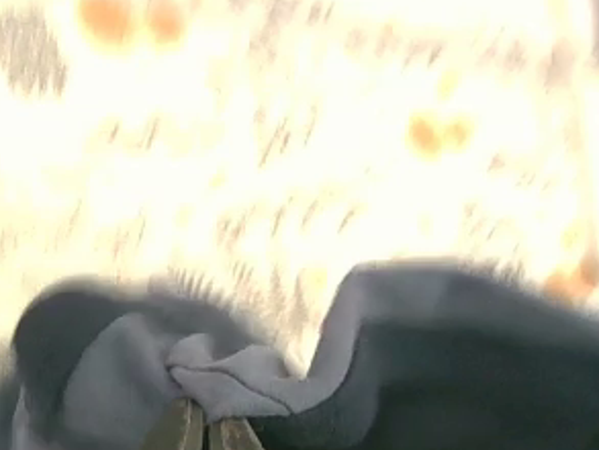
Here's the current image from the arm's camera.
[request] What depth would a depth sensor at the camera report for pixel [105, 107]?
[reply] About 0.512 m
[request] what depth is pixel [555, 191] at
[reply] About 0.761 m
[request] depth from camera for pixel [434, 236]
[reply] About 0.653 m
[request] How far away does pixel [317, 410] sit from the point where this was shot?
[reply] About 0.142 m
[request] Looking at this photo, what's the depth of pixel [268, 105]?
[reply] About 0.592 m
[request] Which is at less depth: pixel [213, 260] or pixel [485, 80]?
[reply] Pixel [213, 260]
